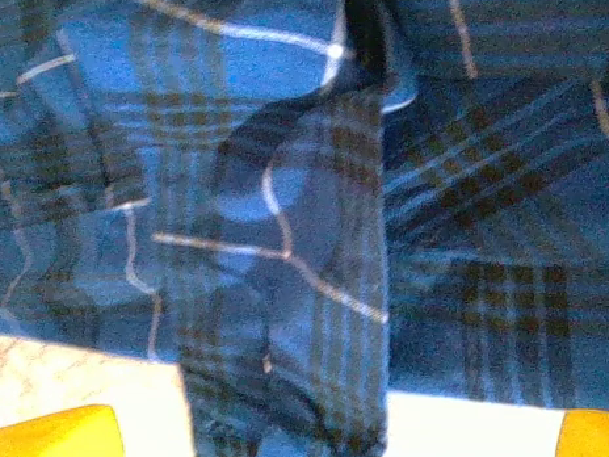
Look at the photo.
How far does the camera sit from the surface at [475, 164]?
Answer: 7.3 inches
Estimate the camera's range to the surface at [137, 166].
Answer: 11.0 inches
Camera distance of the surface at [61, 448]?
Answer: 3.0 inches
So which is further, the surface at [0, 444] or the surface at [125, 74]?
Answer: The surface at [125, 74]
